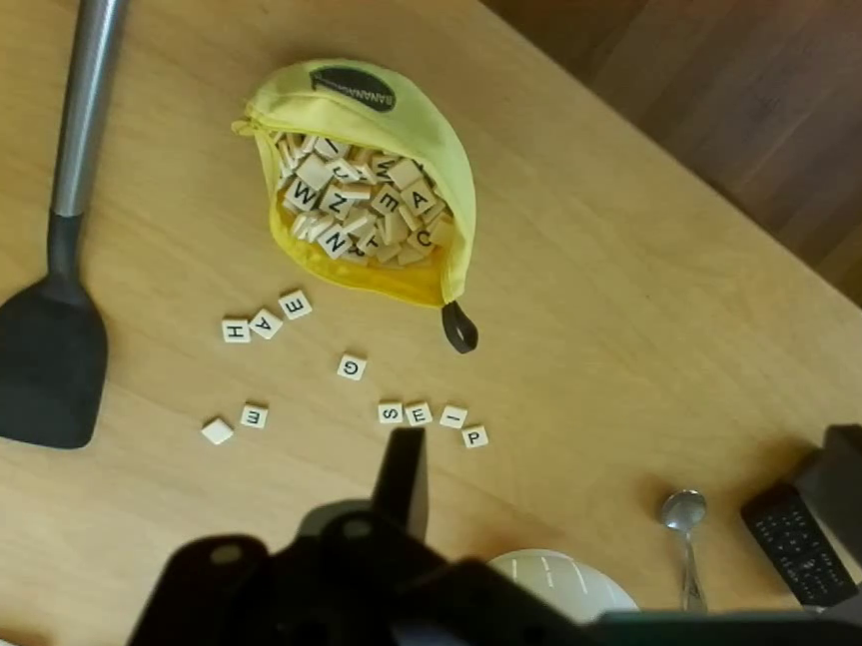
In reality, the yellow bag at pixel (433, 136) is 156 millimeters wide.
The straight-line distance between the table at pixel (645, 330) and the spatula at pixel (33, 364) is 456 millimeters.
